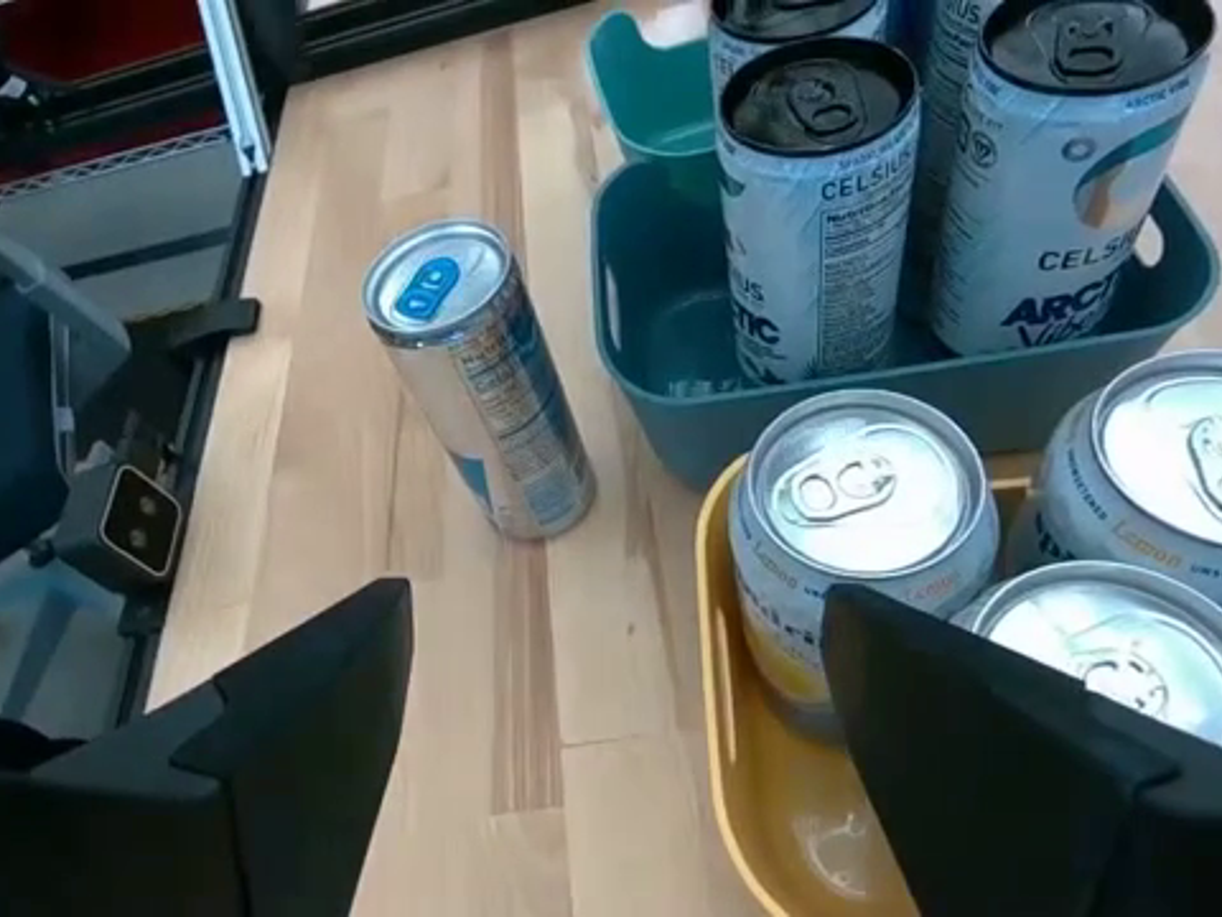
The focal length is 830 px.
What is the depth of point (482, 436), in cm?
29.5
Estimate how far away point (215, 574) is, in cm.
39.6
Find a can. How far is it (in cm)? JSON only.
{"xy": [446, 296], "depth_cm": 26.4}
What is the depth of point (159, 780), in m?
0.06
